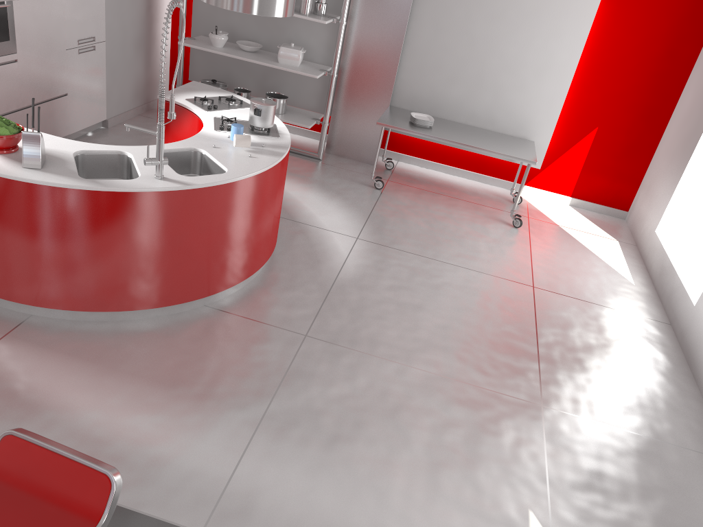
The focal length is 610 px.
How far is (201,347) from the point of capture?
355cm

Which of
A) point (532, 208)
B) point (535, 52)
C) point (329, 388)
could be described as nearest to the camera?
point (329, 388)

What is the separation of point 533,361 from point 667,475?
3.32ft

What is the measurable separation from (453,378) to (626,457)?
1.04 metres

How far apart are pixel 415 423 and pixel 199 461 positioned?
117cm

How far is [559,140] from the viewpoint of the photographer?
6.54 metres

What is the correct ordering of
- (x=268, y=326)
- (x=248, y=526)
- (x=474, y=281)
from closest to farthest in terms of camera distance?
(x=248, y=526), (x=268, y=326), (x=474, y=281)

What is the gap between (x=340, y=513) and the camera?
2.74 metres

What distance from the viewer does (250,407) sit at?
10.5ft

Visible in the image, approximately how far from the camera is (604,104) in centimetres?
628

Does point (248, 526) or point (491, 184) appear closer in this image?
point (248, 526)

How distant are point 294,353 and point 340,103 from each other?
365 cm

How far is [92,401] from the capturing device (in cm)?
304

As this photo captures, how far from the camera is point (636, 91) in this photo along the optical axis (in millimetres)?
6161

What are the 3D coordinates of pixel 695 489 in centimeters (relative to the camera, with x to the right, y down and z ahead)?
(186, 122, 330)

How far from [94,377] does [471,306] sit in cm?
262

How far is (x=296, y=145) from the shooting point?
6.86 meters

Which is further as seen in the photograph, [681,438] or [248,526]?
[681,438]

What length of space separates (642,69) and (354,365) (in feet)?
14.8

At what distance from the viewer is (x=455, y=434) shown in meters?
3.32

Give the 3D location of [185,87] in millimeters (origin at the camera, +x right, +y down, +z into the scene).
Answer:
(-1348, -1426, 4929)

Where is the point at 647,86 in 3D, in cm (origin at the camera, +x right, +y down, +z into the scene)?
(297, -178, 612)

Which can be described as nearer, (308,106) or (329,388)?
(329,388)
